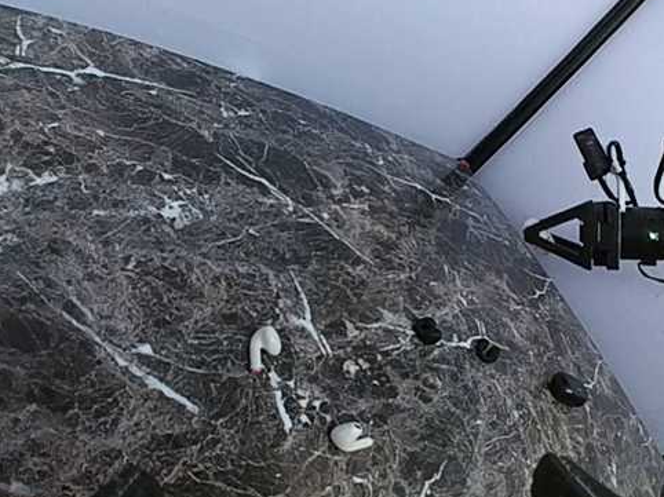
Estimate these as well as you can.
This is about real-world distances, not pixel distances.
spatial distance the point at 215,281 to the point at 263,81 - 383 mm
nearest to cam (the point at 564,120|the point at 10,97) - The point at 10,97
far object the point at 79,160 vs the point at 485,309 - The point at 485,309
